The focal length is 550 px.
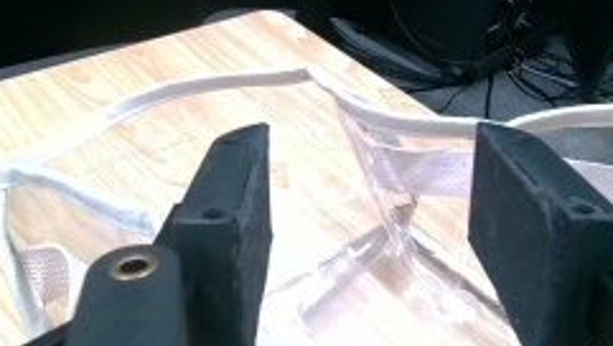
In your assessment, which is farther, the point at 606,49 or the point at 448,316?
the point at 606,49

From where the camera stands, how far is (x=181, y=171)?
434mm

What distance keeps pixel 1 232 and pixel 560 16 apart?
214.3 centimetres

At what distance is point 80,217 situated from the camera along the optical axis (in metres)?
0.216

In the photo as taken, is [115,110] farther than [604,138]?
Yes

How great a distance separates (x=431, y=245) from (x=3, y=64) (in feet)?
4.211

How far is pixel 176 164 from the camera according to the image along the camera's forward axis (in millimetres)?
440

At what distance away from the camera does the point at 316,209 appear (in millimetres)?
420

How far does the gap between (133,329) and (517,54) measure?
2022mm

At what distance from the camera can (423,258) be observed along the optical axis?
0.394 m

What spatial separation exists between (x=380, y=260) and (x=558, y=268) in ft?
1.045

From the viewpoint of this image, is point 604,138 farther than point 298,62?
No

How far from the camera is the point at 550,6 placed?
1974mm

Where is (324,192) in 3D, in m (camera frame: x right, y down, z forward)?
(0.014, 0.014, 0.434)

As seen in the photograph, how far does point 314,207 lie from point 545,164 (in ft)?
1.112

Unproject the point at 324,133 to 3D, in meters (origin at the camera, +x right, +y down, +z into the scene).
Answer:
(0.016, -0.035, 0.488)

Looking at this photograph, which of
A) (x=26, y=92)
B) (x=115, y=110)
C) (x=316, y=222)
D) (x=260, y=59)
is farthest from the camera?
(x=260, y=59)

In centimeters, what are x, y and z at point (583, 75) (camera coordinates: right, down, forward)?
(85.5, -30.1, 164.9)

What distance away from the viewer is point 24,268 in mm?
223

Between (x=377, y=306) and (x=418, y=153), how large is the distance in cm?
15.3

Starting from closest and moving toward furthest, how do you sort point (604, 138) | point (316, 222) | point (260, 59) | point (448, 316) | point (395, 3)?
point (604, 138) < point (448, 316) < point (316, 222) < point (260, 59) < point (395, 3)

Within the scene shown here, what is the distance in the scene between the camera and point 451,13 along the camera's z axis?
1603 millimetres

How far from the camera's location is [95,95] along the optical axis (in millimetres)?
492
